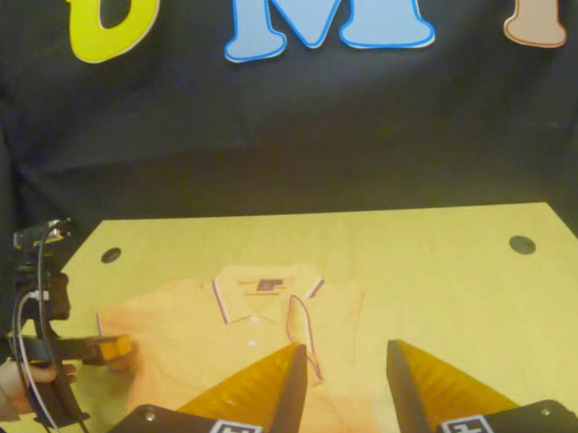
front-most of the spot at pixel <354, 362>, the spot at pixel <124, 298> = spot at pixel <354, 362>
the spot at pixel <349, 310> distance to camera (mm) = 418
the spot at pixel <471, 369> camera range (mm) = 284
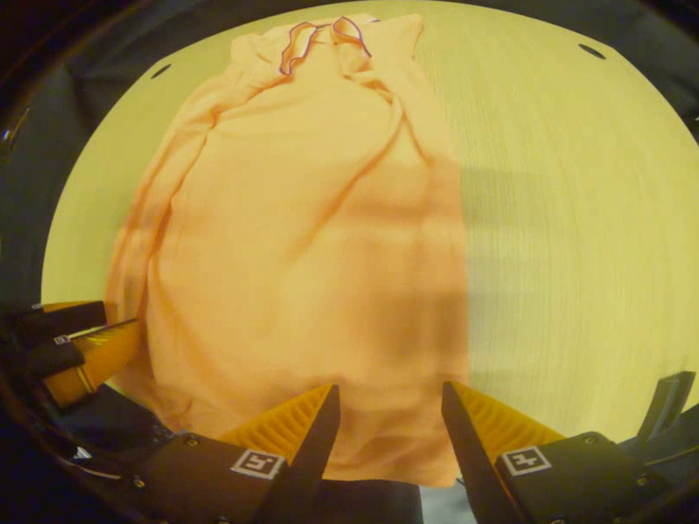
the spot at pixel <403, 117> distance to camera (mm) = 191
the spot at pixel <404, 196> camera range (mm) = 177
